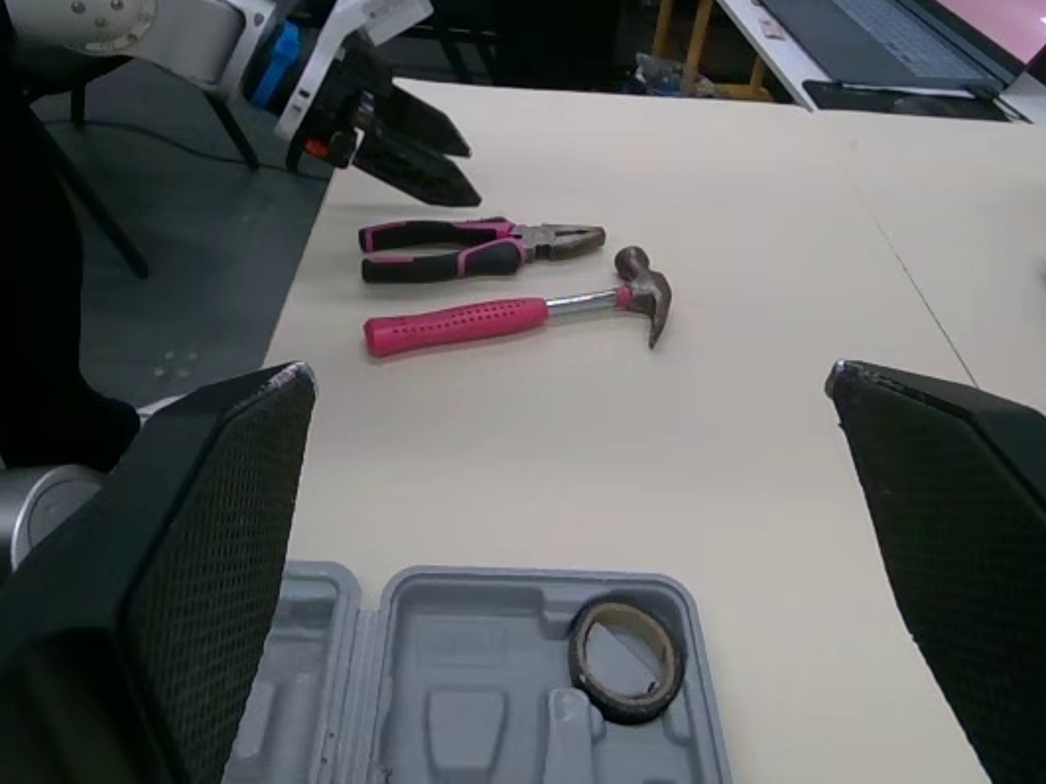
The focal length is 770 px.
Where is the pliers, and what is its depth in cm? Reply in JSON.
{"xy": [497, 243], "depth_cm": 47.4}
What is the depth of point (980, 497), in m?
0.07
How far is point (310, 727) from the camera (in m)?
0.26
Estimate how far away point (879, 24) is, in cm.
116.1
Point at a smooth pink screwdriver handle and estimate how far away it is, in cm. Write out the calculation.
Location: (491, 320)
Endpoints: (368, 339), (547, 312)
Span in pixels = √((547 - 368)² + (339 - 312)²) = 181 px
Actual span ≈ 9.9 cm
Depth = focal length · actual span / span in pixels = 770 · 9.9 / 181 = 42.1 cm
